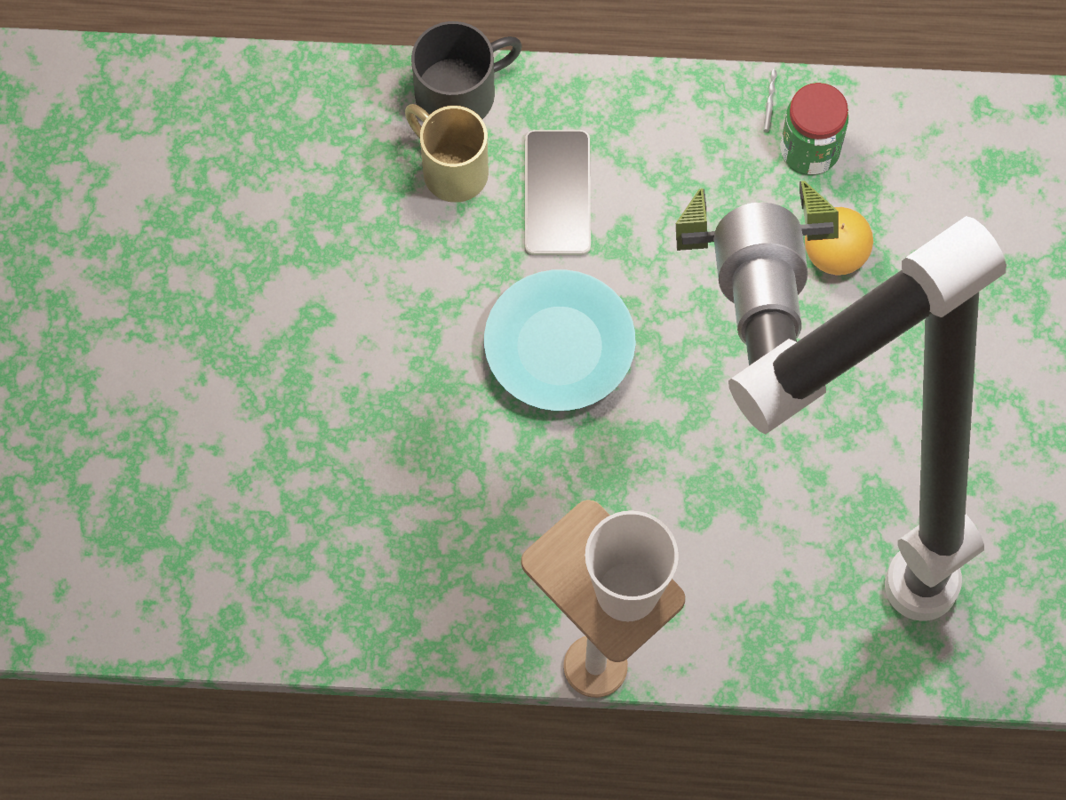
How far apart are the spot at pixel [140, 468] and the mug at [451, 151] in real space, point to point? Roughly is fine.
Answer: 0.5 m
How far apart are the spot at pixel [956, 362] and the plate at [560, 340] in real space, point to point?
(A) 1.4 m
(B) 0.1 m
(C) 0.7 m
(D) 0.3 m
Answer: C
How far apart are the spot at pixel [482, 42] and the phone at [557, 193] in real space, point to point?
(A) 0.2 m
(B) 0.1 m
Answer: A
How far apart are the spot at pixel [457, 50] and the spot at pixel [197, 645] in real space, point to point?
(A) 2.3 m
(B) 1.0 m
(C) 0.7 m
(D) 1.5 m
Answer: C
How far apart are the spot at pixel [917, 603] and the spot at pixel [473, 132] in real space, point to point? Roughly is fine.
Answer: 0.7 m
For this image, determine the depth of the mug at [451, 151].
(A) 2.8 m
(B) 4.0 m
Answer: A
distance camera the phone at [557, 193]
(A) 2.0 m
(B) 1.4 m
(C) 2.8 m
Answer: C
